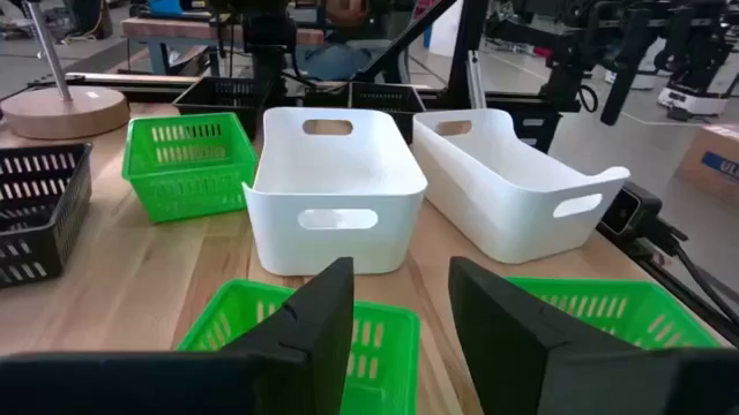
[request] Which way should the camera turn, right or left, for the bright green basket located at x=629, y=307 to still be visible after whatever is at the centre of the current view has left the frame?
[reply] right
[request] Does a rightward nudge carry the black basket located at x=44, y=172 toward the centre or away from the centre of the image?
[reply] toward the centre
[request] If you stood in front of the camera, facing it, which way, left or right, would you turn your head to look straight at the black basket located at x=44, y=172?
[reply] right
